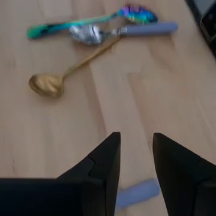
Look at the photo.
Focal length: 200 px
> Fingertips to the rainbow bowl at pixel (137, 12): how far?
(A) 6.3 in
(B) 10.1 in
B
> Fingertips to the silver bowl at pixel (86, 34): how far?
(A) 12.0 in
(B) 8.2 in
B
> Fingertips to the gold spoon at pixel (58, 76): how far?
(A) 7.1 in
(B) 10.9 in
A
